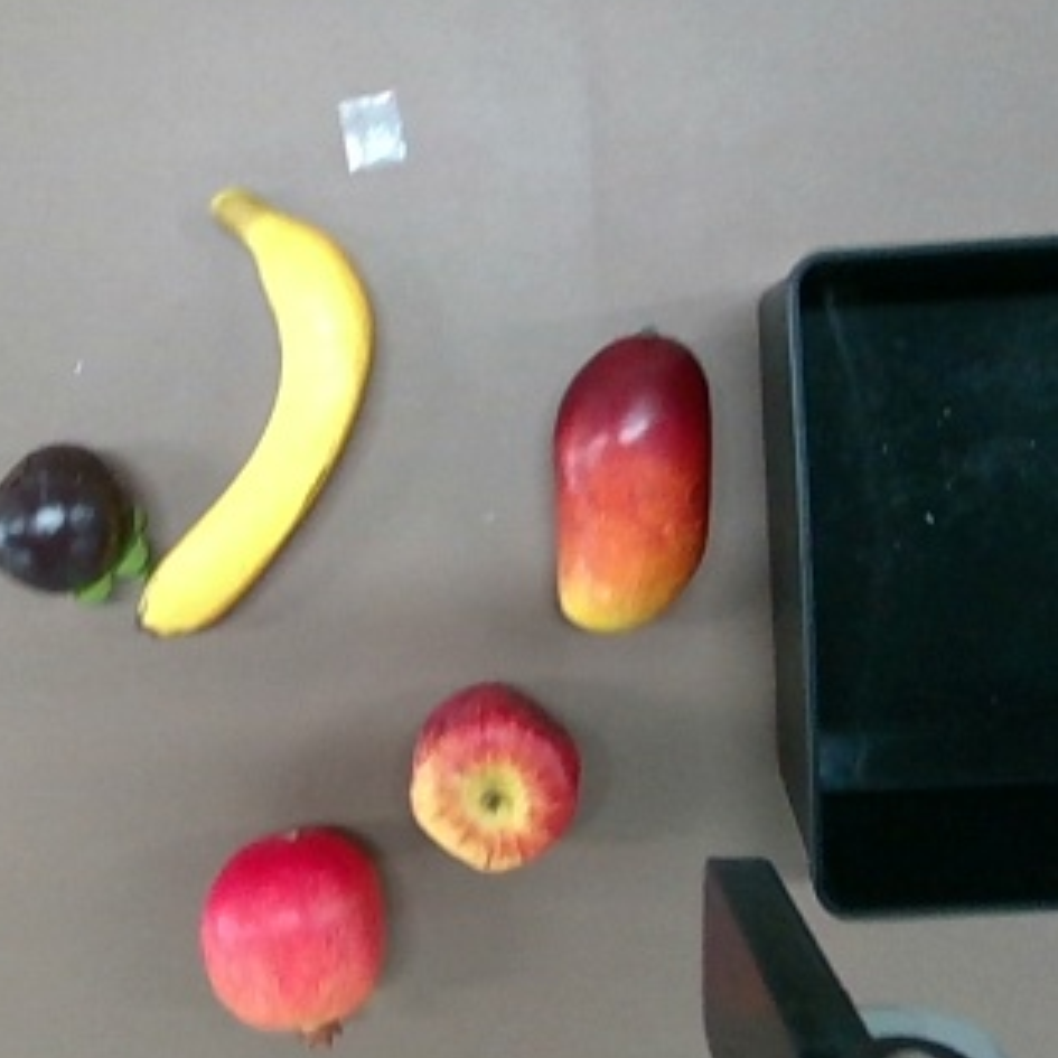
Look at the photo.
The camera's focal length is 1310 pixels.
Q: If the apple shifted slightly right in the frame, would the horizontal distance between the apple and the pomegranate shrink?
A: no
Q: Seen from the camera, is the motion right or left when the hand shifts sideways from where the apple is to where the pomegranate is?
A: left
